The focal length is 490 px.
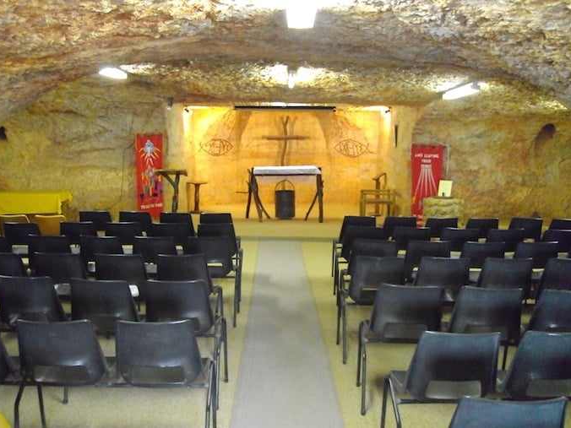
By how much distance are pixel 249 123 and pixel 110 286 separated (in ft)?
34.5

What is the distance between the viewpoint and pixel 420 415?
304cm

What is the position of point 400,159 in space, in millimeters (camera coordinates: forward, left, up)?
(10523, -2458, 1153)

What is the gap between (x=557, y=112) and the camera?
29.8 feet

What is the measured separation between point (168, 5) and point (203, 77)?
12.7ft

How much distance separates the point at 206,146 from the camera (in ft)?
42.1

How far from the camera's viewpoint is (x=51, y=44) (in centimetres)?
410

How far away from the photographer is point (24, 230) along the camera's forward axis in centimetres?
543

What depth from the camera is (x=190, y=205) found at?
39.1 ft

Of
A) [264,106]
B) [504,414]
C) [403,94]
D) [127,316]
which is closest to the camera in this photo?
[504,414]

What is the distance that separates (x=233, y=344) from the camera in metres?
4.02

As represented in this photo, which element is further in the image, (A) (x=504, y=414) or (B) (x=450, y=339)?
(B) (x=450, y=339)

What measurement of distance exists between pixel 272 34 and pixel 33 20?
2070mm

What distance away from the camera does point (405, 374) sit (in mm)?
2637

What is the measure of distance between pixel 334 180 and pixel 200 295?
34.0 ft

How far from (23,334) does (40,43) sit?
262 centimetres

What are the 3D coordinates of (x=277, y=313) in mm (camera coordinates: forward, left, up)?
(4738, 77, -957)

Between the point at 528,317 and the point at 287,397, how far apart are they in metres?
2.76

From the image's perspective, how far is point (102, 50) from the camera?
464 cm

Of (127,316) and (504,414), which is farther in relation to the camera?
(127,316)

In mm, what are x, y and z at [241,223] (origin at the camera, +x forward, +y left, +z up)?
(9891, 872, -186)

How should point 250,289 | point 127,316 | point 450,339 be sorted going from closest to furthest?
point 450,339 < point 127,316 < point 250,289

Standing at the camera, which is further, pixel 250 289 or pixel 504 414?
pixel 250 289
